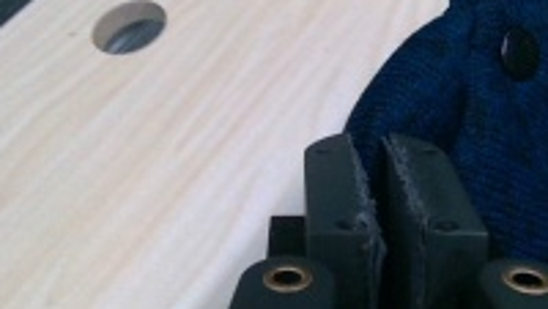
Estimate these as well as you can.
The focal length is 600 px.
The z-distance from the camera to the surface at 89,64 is 39 cm.
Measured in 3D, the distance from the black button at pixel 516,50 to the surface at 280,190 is 18 cm.
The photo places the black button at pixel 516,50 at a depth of 13 cm.
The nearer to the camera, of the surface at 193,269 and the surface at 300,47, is the surface at 193,269.
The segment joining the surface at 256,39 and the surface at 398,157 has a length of 29 cm.
